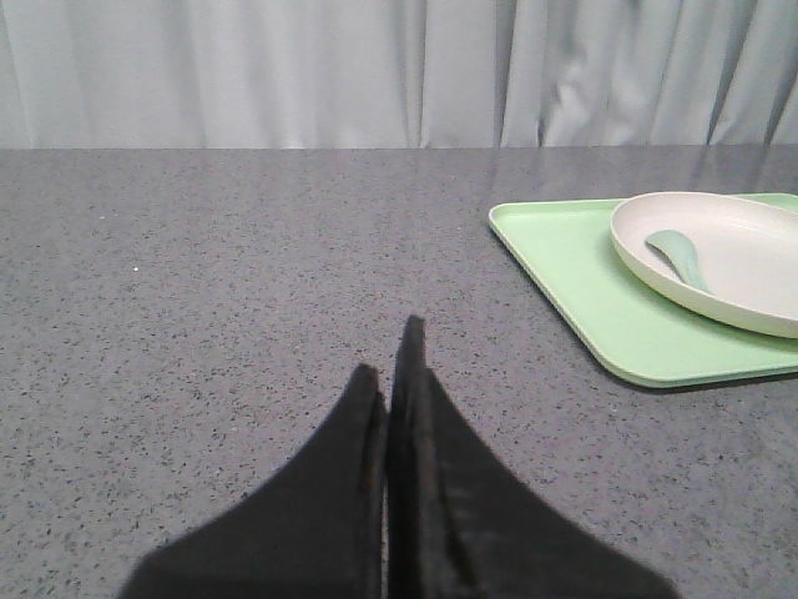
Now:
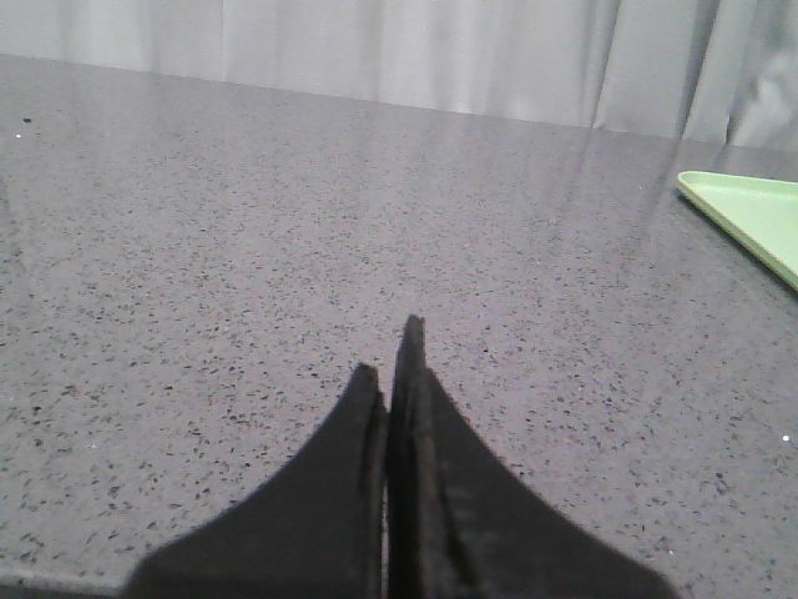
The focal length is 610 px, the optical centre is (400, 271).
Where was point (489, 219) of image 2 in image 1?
[318, 301]
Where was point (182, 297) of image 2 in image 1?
[8, 494]
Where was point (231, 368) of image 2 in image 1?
[65, 579]
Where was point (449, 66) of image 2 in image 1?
[273, 104]
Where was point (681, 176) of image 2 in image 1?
[492, 213]
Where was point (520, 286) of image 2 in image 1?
hidden
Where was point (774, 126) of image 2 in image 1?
[578, 124]
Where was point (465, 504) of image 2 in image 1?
on the gripper
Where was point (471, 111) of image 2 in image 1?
[303, 146]
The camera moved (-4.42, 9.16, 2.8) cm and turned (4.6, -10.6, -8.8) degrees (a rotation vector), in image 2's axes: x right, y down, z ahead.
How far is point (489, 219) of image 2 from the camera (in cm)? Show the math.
Same point in image 1: (318, 301)
Lens distortion: small
Corrected for the turn = (318, 301) rotated by (-4.6, 10.6, 8.8) degrees = (423, 346)
Parallax in y = 346 - 219 = 127 px
Pixels from centre = 346 - 271 = 75 px
Depth = (focal length · move down - pixels from centre · move ahead) / parallax = (610 · 9.16 - 75 · 2.8) / 127 = (5587.6 - 210) / 127 = 5377.6 / 127 = 42.3 cm
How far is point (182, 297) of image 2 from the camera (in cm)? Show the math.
Same point in image 1: (8, 494)
Lens distortion: small
Corrected for the turn = (8, 494) rotated by (-4.6, 10.6, 8.8) degrees = (114, 475)
Parallax in y = 475 - 297 = 178 px
Pixels from centre = 475 - 271 = 204 px
Depth = (focal length · move down - pixels from centre · move ahead) / parallax = (610 · 9.16 - 204 · 2.8) / 178 = (5587.6 - 571.2) / 178 = 5016.4 / 178 = 28.2 cm
